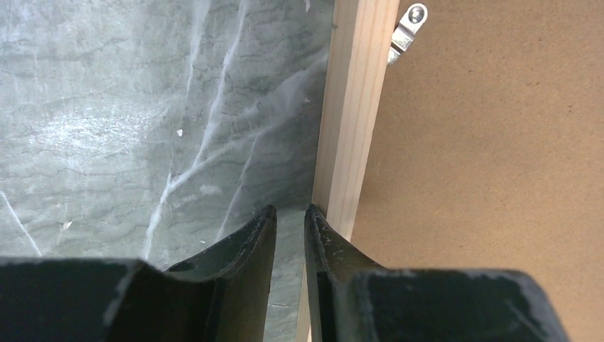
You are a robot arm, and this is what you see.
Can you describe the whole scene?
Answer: Two dark gripper fingers reach in from the bottom of the view, close to a pale wooden strip. A grey, marble-patterned surface lies to the left of the strip, and a flat brown panel lies to its right. A small metal fitting sits beside the wood near the top.
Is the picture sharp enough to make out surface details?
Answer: Yes, the image is fairly clear, and fine surface markings can be seen.
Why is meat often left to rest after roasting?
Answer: Resting helps the meat keep more of its juices when it is cut.
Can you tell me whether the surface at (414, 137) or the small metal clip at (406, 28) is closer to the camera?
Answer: The small metal clip at (406, 28).
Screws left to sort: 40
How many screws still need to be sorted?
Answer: 40 screws
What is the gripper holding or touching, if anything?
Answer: Possibly touching the wooden strip's edge
